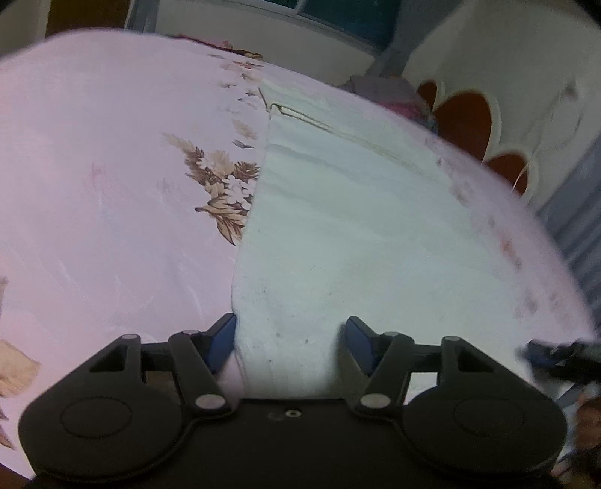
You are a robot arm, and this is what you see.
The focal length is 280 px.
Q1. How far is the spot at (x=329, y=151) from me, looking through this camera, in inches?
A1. Looks like 13.2 in.

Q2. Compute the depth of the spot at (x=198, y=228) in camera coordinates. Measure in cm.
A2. About 18.1 cm.

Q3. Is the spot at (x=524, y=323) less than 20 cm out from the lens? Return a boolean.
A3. False

